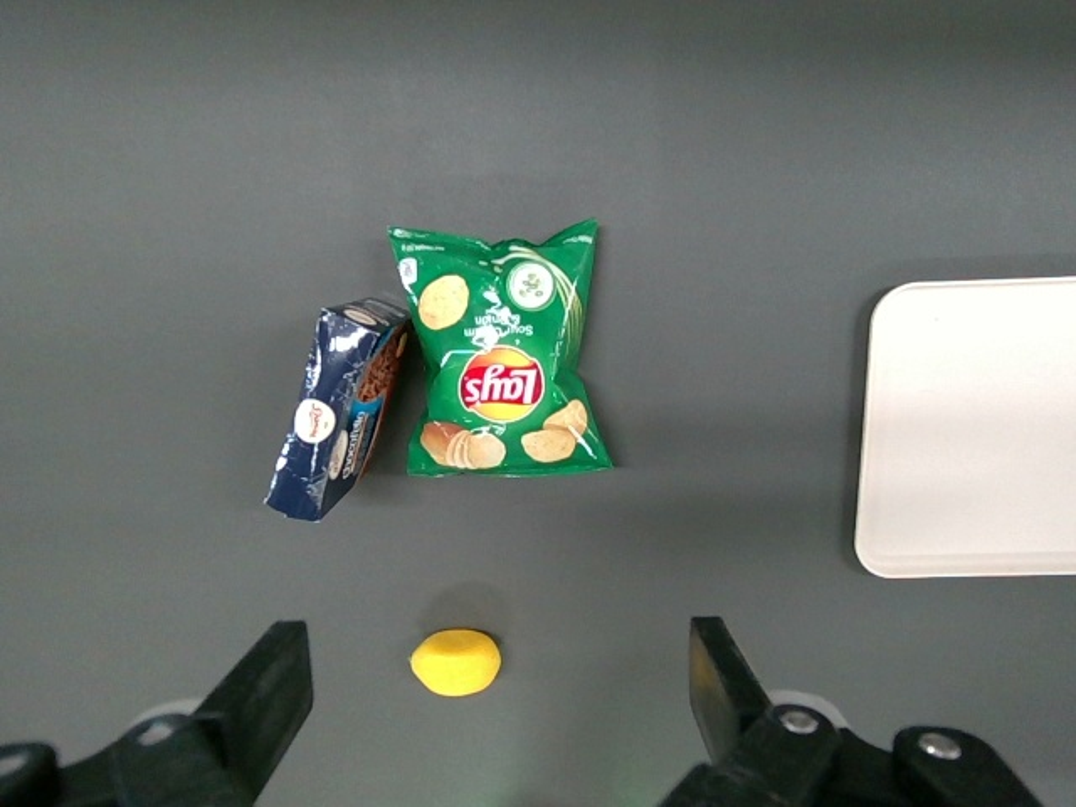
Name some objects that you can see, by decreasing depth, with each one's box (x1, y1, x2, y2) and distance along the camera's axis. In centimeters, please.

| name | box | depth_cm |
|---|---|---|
| yellow lemon | [410, 629, 501, 696] | 56.9 |
| white tray | [856, 277, 1076, 577] | 55.8 |
| green chip bag | [388, 220, 612, 476] | 48.3 |
| dark blue snack box | [266, 298, 409, 521] | 44.0 |

